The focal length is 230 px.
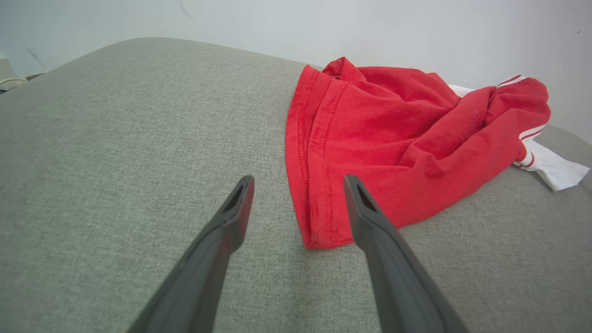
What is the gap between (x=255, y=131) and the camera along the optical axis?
215mm

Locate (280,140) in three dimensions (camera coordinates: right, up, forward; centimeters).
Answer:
(-1.2, 1.9, 21.3)

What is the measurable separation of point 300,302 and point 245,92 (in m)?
0.219

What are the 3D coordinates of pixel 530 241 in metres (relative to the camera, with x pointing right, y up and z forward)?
(0.210, -0.072, 0.187)

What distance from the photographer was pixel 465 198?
0.672 feet

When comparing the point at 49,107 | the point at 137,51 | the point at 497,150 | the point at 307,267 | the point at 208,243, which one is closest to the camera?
the point at 208,243

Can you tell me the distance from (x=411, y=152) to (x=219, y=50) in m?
0.344

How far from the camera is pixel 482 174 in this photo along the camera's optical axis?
20.8cm

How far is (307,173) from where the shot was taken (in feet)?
0.600

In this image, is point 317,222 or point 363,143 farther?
point 363,143

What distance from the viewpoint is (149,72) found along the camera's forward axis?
0.888ft

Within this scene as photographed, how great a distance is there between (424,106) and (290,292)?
23.1 centimetres

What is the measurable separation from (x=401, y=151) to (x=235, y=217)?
0.180 metres

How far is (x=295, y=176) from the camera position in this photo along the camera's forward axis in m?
0.183

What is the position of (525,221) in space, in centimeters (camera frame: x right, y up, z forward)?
(21.9, -5.8, 20.0)

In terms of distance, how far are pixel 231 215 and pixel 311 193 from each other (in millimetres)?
93

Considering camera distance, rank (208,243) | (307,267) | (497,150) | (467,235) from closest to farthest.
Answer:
1. (208,243)
2. (307,267)
3. (467,235)
4. (497,150)

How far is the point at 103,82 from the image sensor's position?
24.3cm

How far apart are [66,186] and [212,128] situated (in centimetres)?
11.1

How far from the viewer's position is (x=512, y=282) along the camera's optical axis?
0.526 ft

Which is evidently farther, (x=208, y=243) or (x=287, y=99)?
(x=287, y=99)

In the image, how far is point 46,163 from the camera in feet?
0.520

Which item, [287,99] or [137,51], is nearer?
[287,99]
